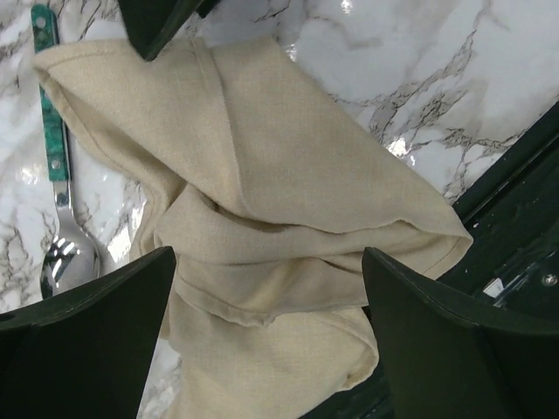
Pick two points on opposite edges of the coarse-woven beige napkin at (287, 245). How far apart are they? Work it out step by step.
Real size ≈ 26.2 cm
Edge pixels: (212, 48), (342, 388)
Size in pixels = √((342 − 212)² + (388 − 48)²) = 364 px
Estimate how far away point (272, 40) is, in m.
0.233
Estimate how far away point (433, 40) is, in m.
0.242
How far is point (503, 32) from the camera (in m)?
0.243
